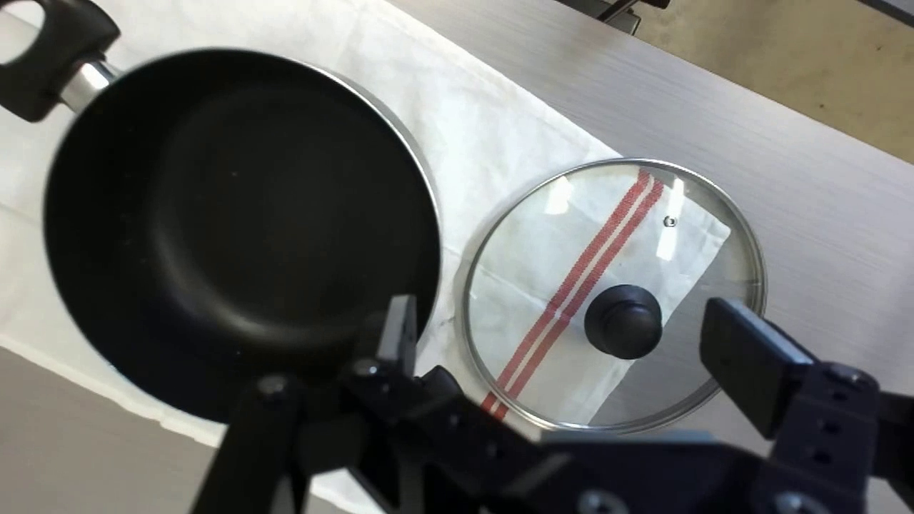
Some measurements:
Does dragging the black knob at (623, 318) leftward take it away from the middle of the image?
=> no
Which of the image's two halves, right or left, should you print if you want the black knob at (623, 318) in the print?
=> right
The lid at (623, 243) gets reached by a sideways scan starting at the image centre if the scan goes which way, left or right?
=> right
